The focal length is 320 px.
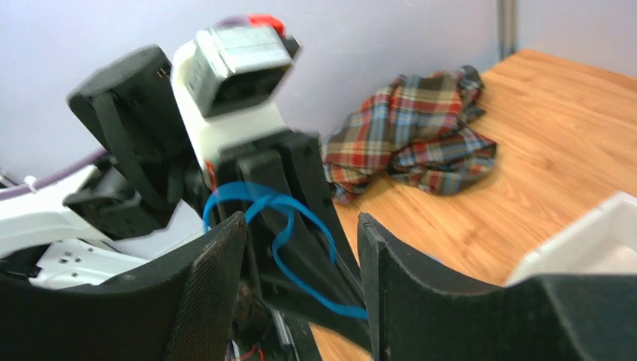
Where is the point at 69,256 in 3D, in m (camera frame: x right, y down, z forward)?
(-0.303, 0.096, 0.393)

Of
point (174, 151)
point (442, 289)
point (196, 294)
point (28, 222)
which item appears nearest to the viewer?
point (442, 289)

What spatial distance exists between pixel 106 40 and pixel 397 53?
539mm

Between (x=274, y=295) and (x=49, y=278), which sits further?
(x=49, y=278)

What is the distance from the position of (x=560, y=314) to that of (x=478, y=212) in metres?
0.54

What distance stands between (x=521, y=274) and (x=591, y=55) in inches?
20.30

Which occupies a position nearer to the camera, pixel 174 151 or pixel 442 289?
pixel 442 289

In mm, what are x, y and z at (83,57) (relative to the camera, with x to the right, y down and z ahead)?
(-360, -188, 497)

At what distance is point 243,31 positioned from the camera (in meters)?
0.15

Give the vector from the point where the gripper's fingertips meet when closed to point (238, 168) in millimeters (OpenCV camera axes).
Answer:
(-33, -25, 15)

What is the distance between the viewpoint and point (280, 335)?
1.665ft

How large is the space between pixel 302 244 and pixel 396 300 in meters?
0.10

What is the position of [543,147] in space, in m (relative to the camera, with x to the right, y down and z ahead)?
(0.389, -0.054, 0.546)

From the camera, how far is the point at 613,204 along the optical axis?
367 millimetres

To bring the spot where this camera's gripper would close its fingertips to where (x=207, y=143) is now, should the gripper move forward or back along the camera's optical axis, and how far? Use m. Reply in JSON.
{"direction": "forward", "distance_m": 0.026}

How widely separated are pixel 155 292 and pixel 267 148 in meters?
0.12

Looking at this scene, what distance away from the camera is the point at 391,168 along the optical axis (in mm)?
614

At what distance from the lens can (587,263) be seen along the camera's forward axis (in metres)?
0.40

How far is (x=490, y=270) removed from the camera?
0.45m

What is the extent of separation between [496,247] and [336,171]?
11.17 inches

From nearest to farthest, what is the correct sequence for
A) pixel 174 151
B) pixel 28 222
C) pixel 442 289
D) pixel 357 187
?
pixel 442 289 → pixel 174 151 → pixel 28 222 → pixel 357 187

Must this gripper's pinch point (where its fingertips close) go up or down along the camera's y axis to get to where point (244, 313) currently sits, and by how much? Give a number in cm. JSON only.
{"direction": "down", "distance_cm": 17.4}

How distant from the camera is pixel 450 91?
1.871 ft

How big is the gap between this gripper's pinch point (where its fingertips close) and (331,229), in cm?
3.9

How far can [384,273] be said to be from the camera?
0.299ft

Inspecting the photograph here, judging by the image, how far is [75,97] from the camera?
201 mm

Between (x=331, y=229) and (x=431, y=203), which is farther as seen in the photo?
(x=431, y=203)
